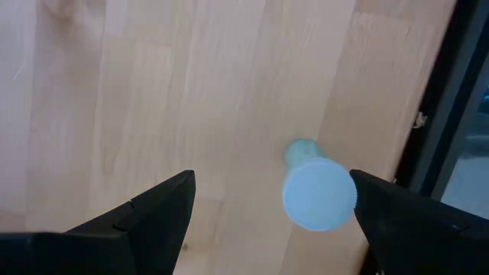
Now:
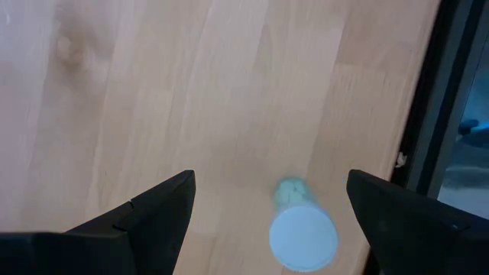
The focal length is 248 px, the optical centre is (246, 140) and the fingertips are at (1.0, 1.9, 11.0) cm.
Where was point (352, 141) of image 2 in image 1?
[368, 101]
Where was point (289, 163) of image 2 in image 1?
[298, 126]
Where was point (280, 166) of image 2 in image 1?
[289, 129]
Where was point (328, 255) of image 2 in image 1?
[346, 212]
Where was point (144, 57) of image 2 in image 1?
[141, 10]
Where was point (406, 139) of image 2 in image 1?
[427, 99]
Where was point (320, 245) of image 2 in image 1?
[338, 203]
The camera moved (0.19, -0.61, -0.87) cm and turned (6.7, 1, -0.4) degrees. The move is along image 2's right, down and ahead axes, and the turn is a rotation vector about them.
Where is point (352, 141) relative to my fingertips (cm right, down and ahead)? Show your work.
Same point in image 1: (368, 101)
Lens distortion: small
Corrected for the turn = (368, 101) rotated by (-6.7, -1, 0.4) degrees = (362, 131)
Disparity in x = 362 - 352 = 10 px
Pixels from centre = 362 - 246 = 116 px
Depth = (focal length * move right - pixels from centre * move ahead) / disparity = (248 * 0.19 - 116 * (-0.87)) / 10 = (47.12 - (-100.92)) / 10 = 148.04 / 10 = 14.8 cm
Right of the camera = (x - centre x) * depth / focal length = (352 - 246) * 14.8 / 248 = 6.3 cm
Down from the camera = (y - centre y) * depth / focal length = (141 - 140) * 14.8 / 248 = 0.1 cm
Offset = (right, down, depth) - fingertips = (6.3, 0.1, 14.8) - (1.0, 1.9, 11.0) = (5.3, -1.8, 3.8) cm
Between the fingers? no
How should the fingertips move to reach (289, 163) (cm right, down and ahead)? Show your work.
Same point in image 1: (298, 126)
Lens distortion: small
Corrected for the turn = (298, 126) rotated by (-6.7, -1, 0.4) degrees = (294, 155)
Disparity in y = 155 - 163 = -8 px, too small to triangulate
Depth by eye ≈ 15.7 cm
Right of the camera = (x - centre x) * depth / focal length = (289 - 246) * 15.7 / 248 = 2.7 cm
Down from the camera = (y - centre y) * depth / focal length = (163 - 140) * 15.7 / 248 = 1.5 cm
Offset = (right, down, depth) - fingertips = (2.7, 1.5, 15.7) - (1.0, 1.9, 11.0) = (1.7, -0.4, 4.7) cm
Between the fingers? no
